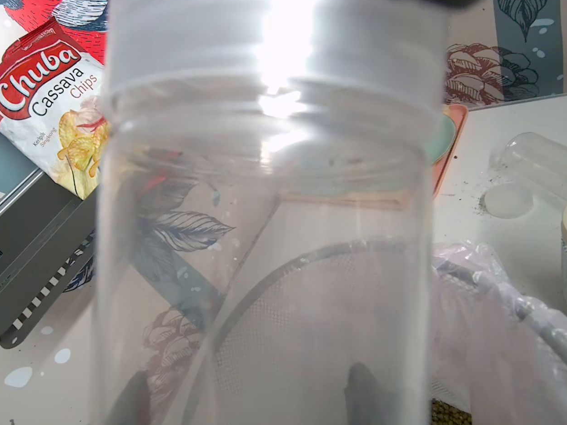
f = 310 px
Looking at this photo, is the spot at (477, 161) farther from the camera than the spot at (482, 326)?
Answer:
yes
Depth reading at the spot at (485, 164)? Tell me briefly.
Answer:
The camera is separated from the spot at (485, 164) by 58.6 cm.
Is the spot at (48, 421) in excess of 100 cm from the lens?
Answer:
no
